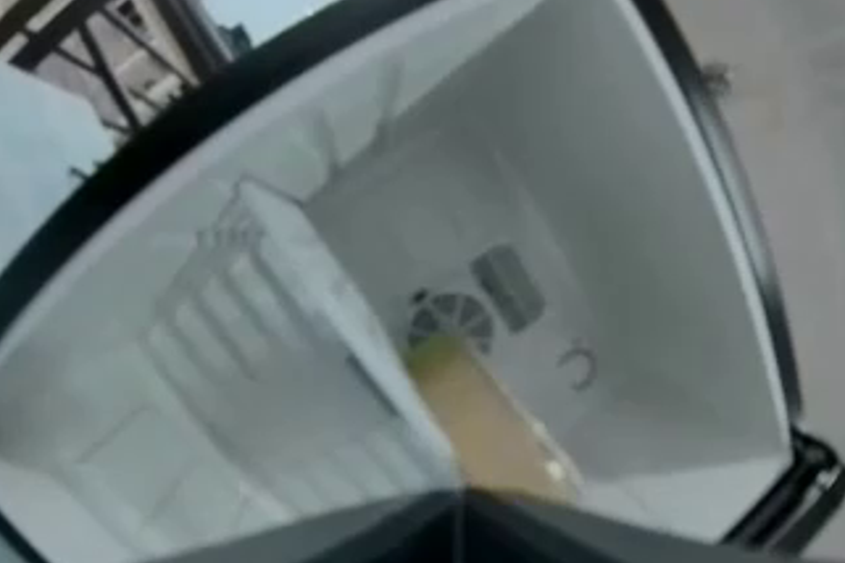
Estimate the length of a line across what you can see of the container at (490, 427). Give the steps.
True size: about 4.3 cm
Opposite edges: (450, 443), (518, 408)
Size in pixels = sqrt((518 - 450)^2 + (443 - 408)^2) = 76 px
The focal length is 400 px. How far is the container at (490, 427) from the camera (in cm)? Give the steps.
Depth = focal length * true size / size in pixels = 400 * 4.3 / 76 = 22.6 cm
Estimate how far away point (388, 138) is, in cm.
28.0
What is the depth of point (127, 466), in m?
0.219
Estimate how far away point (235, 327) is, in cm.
32.7
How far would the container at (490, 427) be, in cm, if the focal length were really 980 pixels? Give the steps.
Depth = focal length * true size / size in pixels = 980 * 4.3 / 76 = 55.4 cm
